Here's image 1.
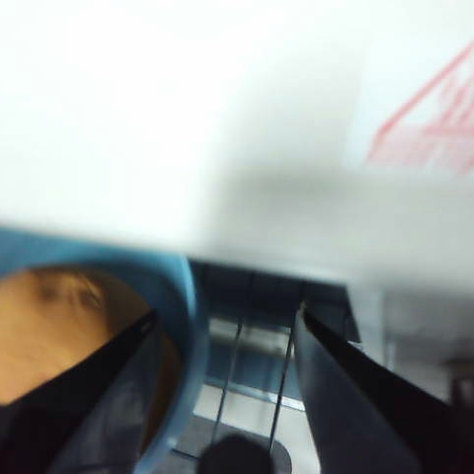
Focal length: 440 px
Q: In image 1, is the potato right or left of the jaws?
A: left
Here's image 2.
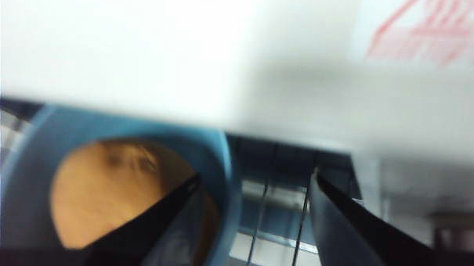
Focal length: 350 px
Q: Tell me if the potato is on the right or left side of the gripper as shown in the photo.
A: left
